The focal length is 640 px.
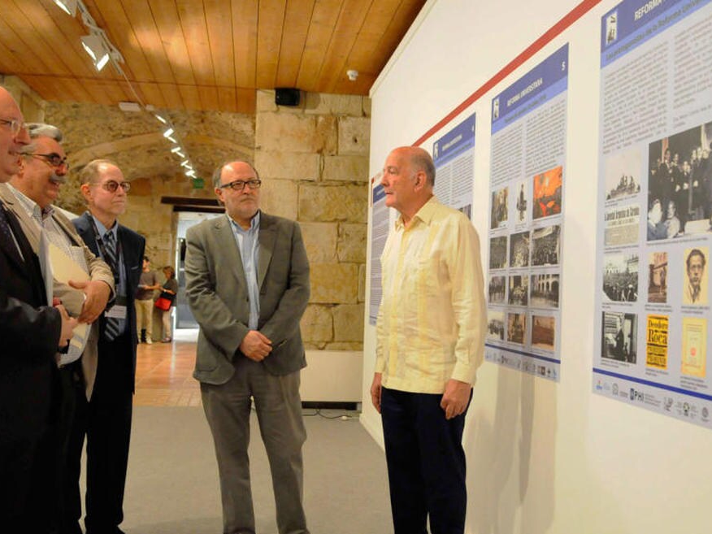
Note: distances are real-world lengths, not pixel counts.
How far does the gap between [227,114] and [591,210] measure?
8.46 m

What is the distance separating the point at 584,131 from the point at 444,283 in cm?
69

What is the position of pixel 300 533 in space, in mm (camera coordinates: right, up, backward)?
(-244, -1165, -2801)

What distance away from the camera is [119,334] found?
2740mm

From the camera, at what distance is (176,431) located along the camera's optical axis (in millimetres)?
5354

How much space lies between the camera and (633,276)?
1791 millimetres

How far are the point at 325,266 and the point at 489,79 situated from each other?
150 inches

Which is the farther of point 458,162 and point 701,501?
point 458,162

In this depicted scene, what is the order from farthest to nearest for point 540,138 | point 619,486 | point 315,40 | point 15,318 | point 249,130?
point 249,130 > point 315,40 > point 540,138 > point 619,486 > point 15,318

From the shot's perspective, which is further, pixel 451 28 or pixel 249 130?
pixel 249 130

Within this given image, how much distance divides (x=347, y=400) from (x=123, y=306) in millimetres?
4144

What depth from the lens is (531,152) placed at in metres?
2.51

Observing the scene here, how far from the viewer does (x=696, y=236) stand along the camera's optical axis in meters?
1.54

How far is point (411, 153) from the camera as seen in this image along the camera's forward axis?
2.46 meters

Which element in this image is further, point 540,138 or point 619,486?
point 540,138

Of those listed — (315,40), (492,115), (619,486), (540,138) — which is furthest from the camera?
(315,40)

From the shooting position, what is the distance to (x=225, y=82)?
6.66m

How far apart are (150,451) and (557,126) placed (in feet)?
12.4

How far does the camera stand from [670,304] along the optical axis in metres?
1.63

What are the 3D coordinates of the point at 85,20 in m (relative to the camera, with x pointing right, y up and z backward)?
(-2.04, 1.86, -4.83)

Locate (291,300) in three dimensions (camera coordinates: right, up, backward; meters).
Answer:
(-0.29, -0.15, -2.92)

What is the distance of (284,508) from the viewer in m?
2.82

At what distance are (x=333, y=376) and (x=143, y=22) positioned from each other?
3.72m
